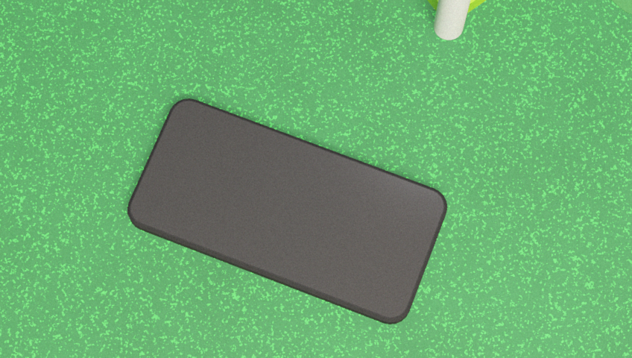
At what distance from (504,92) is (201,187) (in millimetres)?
157

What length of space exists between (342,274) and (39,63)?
0.19 m

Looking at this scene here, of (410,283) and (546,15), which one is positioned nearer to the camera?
(410,283)

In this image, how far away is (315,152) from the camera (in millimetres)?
668

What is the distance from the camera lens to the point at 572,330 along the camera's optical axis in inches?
25.62

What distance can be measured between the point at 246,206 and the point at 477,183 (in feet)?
0.37

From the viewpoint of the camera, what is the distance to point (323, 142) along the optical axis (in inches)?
26.69

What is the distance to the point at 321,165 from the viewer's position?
0.67m

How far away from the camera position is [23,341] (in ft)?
2.13

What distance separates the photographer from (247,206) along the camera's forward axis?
0.66 m

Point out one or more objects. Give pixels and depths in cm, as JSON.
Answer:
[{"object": "phone", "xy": [288, 210], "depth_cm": 65.9}]

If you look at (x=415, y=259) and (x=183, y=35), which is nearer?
(x=415, y=259)

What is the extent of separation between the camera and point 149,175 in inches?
26.16

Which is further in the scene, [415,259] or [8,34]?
[8,34]

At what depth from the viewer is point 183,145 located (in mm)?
669

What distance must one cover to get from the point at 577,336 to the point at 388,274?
9.4 centimetres

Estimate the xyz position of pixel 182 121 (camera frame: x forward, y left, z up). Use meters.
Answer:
(0.673, 0.065, 0.028)

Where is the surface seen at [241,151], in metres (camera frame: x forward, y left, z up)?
(0.668, 0.036, 0.014)
